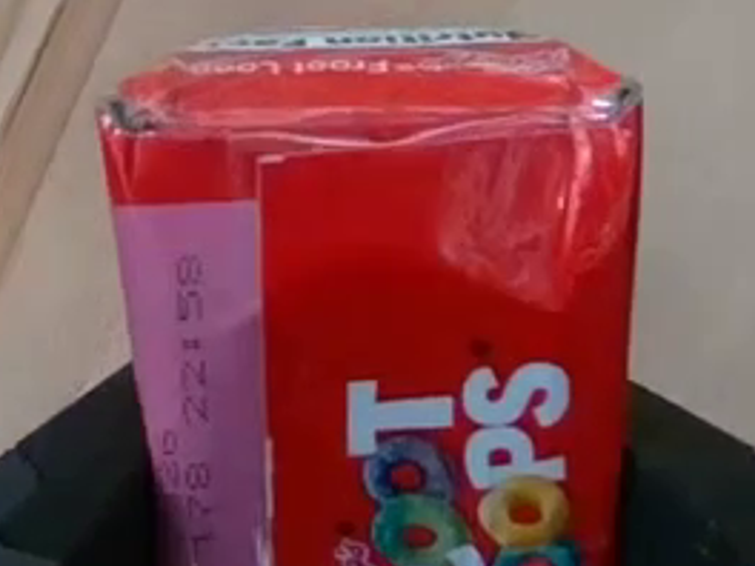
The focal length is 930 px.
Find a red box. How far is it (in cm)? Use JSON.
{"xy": [376, 178], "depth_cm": 6.7}
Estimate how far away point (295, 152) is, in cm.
6.6
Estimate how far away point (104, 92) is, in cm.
21.0
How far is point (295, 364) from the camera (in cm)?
6.9
